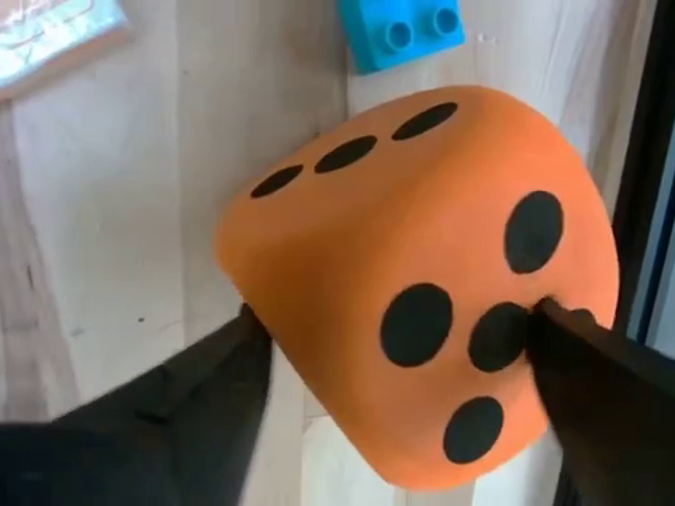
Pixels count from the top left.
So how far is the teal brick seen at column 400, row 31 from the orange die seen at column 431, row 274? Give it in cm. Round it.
7
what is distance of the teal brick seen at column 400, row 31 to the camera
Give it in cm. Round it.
12
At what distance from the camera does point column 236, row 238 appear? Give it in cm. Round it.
10
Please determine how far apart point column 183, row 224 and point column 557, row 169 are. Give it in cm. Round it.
10
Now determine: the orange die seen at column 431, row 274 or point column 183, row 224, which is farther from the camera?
point column 183, row 224
